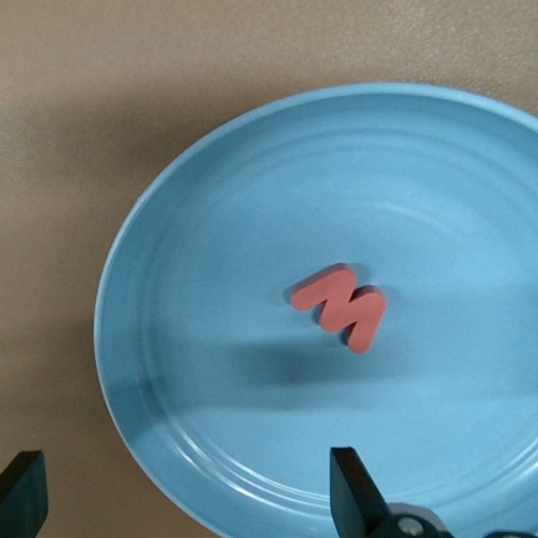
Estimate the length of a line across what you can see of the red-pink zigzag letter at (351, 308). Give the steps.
Physical size ≈ 3.1 cm
Edges: (309, 277), (376, 327)
Size in pixels = √((376 - 309)² + (327 - 277)²) = 84 px
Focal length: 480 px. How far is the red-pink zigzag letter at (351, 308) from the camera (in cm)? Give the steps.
Distance = focal length · physical size / size in pixels = 480 · 3.1 / 84 = 17.7 cm
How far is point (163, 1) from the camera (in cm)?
16.6
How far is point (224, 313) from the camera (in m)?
0.197
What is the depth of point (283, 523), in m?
0.214
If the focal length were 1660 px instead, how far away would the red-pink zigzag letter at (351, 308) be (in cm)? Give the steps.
Distance = focal length · physical size / size in pixels = 1660 · 3.1 / 84 = 61.3 cm
